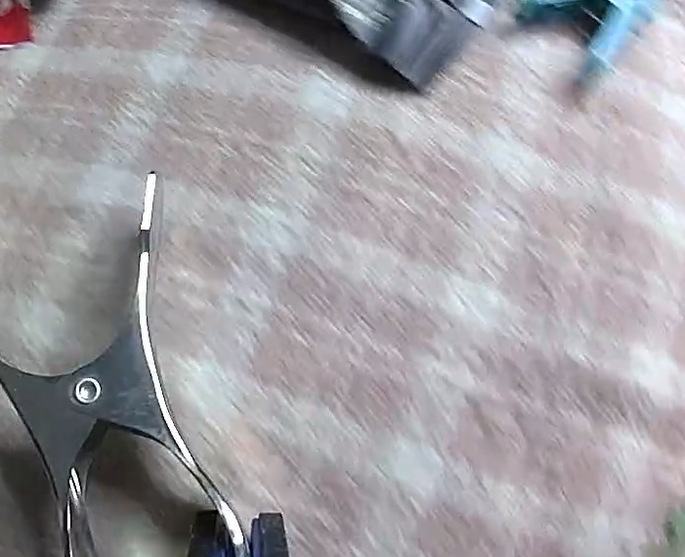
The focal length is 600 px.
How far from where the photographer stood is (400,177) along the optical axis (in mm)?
158

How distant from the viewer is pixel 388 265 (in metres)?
0.151

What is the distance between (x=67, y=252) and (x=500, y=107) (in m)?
0.128

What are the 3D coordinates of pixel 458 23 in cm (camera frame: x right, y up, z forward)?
(3.7, 7.8, 17.1)

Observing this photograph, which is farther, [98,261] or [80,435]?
[98,261]

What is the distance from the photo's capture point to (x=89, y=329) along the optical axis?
0.483 ft

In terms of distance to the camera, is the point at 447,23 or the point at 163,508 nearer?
the point at 163,508

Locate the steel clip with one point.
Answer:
(99, 405)

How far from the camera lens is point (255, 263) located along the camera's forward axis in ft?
0.497

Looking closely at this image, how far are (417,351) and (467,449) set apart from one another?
0.087 ft

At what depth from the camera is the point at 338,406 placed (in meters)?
0.140

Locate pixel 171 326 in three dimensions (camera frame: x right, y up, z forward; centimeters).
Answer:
(-4.3, -1.2, 14.7)

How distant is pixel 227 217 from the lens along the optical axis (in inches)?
6.13

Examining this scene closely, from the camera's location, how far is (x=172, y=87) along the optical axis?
16.9 cm

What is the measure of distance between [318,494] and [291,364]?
0.105 ft

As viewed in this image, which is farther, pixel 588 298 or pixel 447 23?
pixel 447 23

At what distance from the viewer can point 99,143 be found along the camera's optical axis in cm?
16.4

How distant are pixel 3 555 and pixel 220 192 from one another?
115 millimetres
